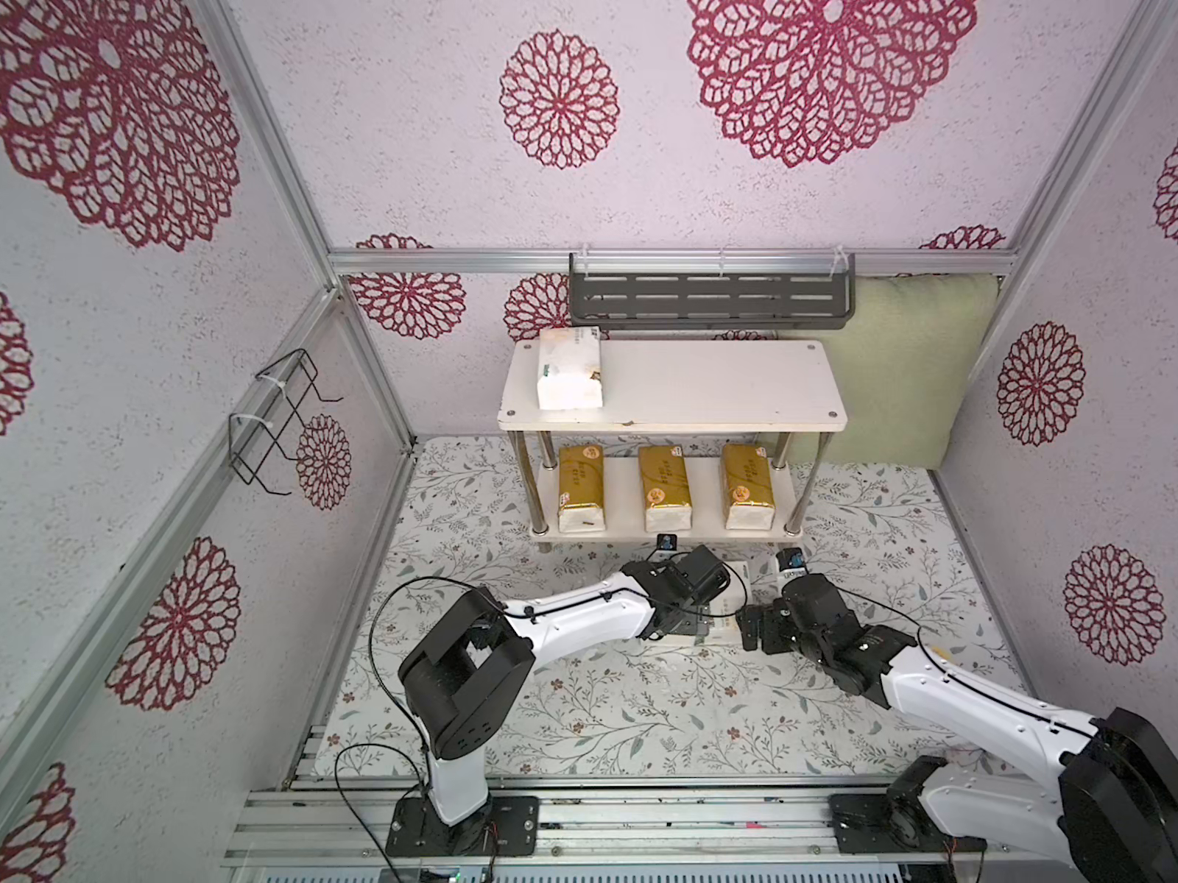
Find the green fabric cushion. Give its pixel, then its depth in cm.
(901, 363), 99.1 cm
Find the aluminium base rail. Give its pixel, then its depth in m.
(675, 830), 0.765 m
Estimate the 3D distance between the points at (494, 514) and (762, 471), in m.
0.54
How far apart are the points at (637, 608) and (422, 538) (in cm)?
64.1
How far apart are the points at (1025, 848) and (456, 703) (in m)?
0.56
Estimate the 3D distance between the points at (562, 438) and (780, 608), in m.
0.66
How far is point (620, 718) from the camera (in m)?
0.85
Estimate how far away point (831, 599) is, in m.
0.66
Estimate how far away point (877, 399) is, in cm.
103.4
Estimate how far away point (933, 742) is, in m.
0.83
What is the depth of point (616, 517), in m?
1.03
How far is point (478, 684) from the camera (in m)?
0.47
